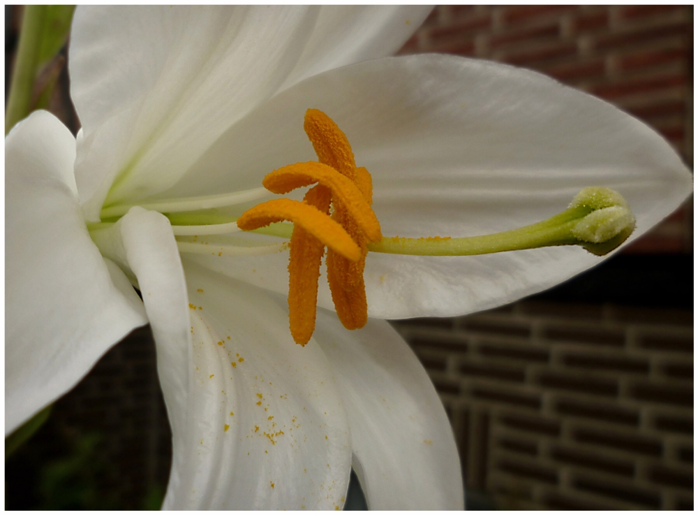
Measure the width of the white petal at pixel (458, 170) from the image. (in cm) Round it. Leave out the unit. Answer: 4
